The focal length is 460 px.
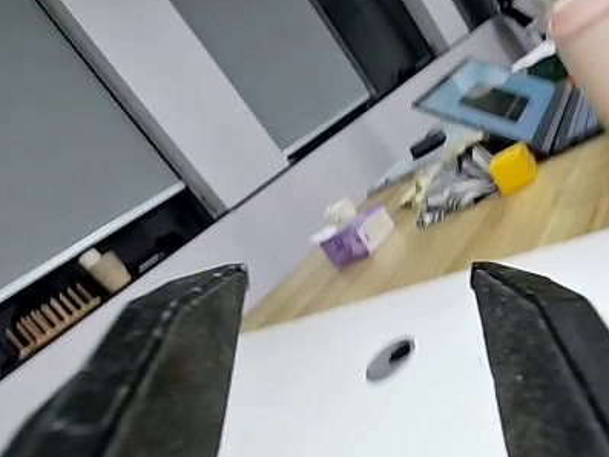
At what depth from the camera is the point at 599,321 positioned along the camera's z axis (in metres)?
0.06

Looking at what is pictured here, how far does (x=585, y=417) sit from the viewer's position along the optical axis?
52 millimetres

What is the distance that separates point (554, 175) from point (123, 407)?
671 mm

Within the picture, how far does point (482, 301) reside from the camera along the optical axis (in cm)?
9.1

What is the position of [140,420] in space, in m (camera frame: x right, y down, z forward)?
(-0.020, 0.024, 0.059)

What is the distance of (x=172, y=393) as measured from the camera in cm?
6.6

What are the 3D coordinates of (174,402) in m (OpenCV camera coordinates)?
(-0.018, 0.025, 0.066)

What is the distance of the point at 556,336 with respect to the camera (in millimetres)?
61

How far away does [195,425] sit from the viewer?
73mm

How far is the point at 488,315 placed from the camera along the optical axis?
0.286 feet

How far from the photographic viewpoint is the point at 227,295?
3.59 inches

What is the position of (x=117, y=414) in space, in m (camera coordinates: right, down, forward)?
(-0.022, 0.023, 0.057)

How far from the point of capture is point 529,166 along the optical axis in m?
0.66
